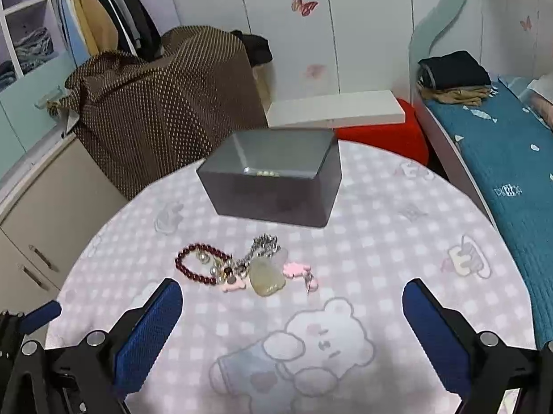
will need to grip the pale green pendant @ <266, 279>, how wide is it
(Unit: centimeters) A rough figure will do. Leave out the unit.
3
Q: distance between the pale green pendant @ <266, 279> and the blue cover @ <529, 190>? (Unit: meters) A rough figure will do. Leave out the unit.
0.80
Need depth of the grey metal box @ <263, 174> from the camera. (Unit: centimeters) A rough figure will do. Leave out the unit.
26
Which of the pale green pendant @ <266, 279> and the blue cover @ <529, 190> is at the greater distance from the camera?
blue cover
